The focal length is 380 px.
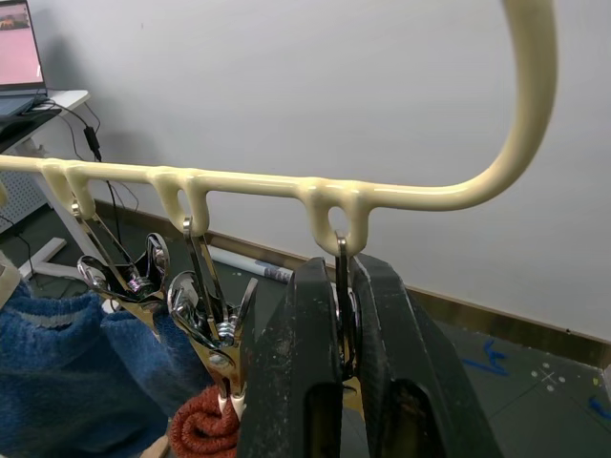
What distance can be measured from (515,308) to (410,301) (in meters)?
0.98

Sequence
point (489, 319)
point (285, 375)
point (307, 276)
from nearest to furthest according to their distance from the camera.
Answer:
point (285, 375), point (307, 276), point (489, 319)

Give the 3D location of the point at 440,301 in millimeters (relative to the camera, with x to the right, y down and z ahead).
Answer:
(354, 197, 979)

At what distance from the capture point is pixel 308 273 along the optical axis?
0.08m

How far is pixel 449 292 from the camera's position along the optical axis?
3.141 feet

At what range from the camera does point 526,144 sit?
0.07 m

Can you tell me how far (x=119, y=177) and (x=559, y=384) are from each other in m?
1.06

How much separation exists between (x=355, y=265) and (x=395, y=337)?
0.03m

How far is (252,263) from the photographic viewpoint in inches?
47.55

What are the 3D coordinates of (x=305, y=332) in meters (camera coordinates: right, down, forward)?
(0.000, 0.019, 0.067)

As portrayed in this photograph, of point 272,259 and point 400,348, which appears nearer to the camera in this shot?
point 400,348

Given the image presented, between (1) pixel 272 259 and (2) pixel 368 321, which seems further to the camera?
(1) pixel 272 259

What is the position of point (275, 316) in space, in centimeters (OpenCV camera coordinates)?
(-0.6, 1.8, 7.6)

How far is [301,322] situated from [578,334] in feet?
3.42

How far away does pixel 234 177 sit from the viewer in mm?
101

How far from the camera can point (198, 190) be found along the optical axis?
0.10m

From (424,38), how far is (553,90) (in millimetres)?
655

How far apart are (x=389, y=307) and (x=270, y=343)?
0.02 m

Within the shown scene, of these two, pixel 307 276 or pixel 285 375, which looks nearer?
pixel 285 375

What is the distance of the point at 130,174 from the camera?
0.12 m

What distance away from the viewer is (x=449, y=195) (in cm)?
7.8

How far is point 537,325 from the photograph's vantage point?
34.86 inches

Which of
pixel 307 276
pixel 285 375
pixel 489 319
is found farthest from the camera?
pixel 489 319
